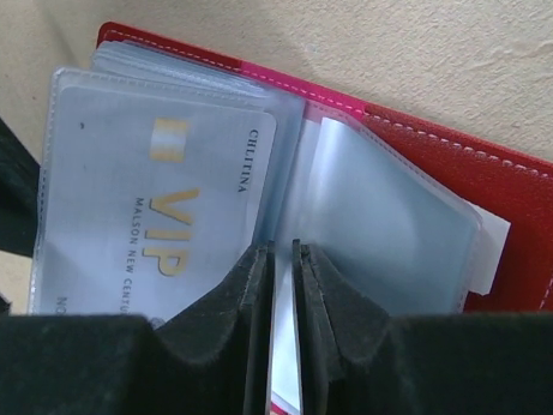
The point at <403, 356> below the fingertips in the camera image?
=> Yes
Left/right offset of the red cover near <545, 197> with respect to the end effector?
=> 0.062 m right
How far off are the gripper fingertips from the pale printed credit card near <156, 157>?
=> About 0.047 m
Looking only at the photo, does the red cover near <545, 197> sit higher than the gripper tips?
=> Yes
